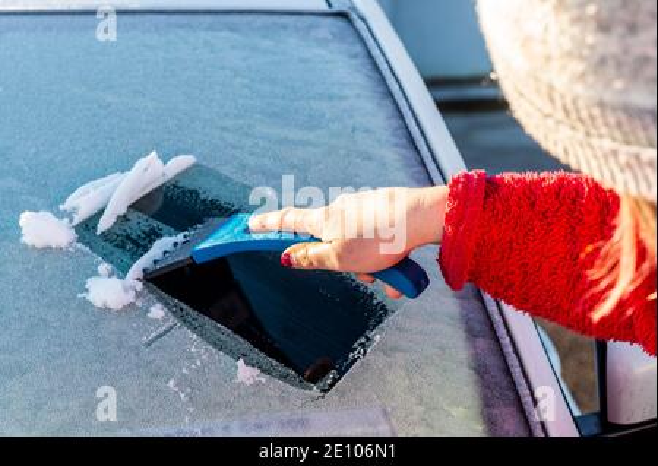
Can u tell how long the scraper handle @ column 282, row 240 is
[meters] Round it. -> Around 0.2 meters long.
